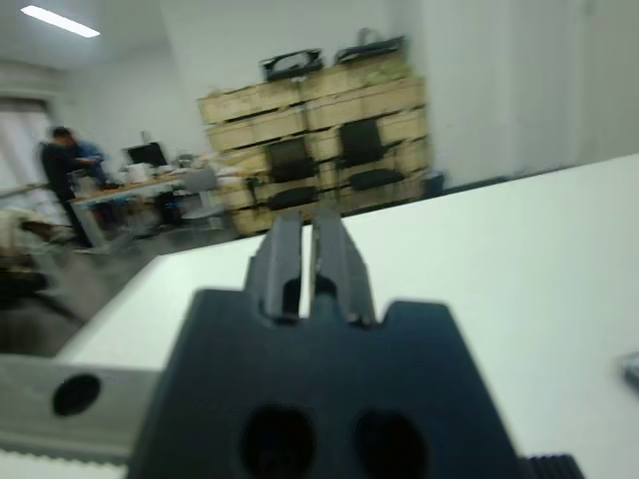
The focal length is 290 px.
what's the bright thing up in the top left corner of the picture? it's a long ceiling light that's switched on.
How far is the desk @ 134,188 from where the picture was taken, in centimetres? Write numbers in words. Two hundred eighty-nine centimetres.
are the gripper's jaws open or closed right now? they look nearly closed, with just a narrow gap between them.
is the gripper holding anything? no, nothing that i can see
For this image, is the camera closer to pixel 225,202 or not, when compared with pixel 390,377? True or false? False.
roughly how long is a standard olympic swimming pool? 50 metres
Report the depth value at pixel 444,239. In centimetres, please. Write numbers in words. Fifty-one centimetres.
